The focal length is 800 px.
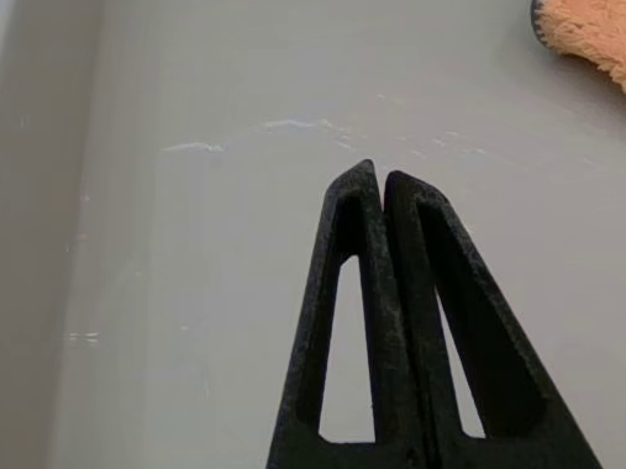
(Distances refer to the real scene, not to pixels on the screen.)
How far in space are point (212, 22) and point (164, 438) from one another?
17.0 centimetres

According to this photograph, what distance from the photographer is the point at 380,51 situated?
289 millimetres

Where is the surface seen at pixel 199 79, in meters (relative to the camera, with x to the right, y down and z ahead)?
(-0.041, -0.056, 0.290)

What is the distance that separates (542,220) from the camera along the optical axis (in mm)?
236

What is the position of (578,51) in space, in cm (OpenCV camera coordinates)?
(8.7, -6.0, 25.7)

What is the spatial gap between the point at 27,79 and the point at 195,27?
101 mm

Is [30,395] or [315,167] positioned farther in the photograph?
[315,167]

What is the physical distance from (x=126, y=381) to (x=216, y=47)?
13.9cm

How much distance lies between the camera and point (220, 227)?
24.6cm

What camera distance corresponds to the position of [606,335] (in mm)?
211

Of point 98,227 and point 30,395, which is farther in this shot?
point 98,227

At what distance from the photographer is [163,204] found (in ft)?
0.833

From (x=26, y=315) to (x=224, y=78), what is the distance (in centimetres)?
12.2

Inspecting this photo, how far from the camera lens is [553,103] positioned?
266 mm

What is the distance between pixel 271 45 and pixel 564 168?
0.118 m

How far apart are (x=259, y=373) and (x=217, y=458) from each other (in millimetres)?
25

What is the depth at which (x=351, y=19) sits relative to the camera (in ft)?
0.994

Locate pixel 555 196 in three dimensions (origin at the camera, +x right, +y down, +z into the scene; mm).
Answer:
(74, -12, 242)

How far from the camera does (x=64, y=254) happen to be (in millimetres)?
235

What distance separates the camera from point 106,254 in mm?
243
